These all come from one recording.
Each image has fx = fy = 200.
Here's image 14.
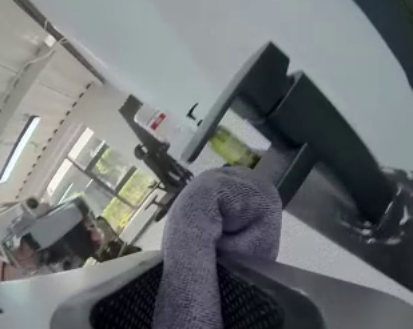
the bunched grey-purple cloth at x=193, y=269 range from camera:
84 millimeters
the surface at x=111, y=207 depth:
4395 millimeters
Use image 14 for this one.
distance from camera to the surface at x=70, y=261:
236 millimeters
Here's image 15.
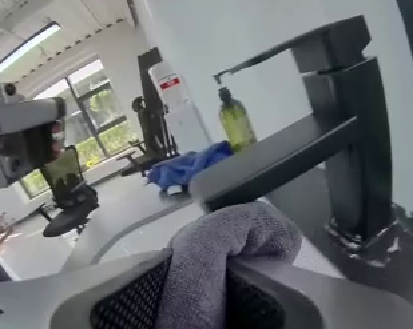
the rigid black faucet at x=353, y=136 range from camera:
114 millimeters
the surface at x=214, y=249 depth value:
90 millimeters
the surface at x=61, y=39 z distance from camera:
2732 millimeters
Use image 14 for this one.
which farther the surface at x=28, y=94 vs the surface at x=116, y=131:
the surface at x=116, y=131
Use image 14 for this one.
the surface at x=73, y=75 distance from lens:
2802 millimeters
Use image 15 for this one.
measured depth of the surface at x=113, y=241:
352 millimeters
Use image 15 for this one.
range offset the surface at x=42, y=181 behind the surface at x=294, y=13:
3206 millimeters
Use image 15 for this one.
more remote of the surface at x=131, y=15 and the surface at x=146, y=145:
the surface at x=131, y=15
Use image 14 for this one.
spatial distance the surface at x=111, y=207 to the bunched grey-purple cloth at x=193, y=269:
4939 millimeters
